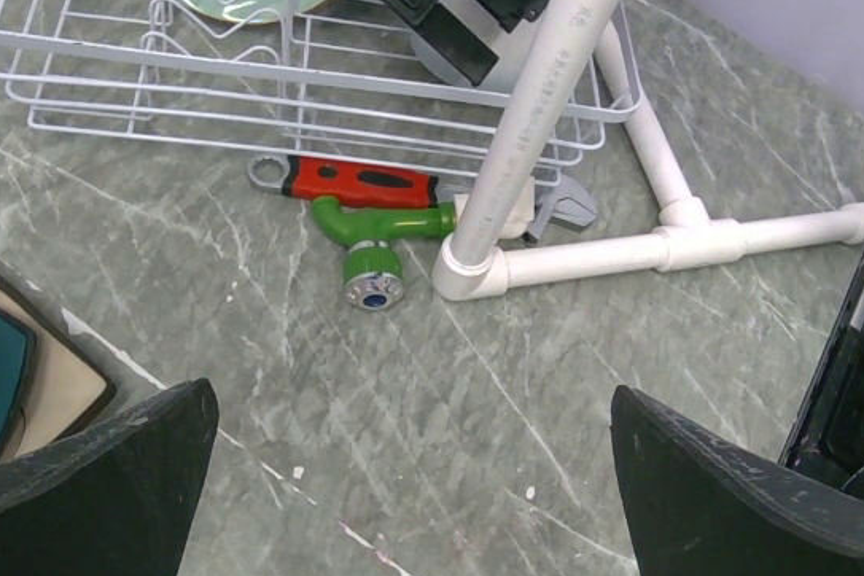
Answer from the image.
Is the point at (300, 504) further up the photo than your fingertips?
No.

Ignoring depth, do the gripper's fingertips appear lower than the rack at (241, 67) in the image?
Yes.

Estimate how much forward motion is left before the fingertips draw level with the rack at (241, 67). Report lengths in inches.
Something like 10.7 in.

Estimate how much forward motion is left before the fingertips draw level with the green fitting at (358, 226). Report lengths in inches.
Something like 10.1 in.

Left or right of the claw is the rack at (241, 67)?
Easy: left.

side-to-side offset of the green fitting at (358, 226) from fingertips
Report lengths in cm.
That's 5.0 cm to the left.

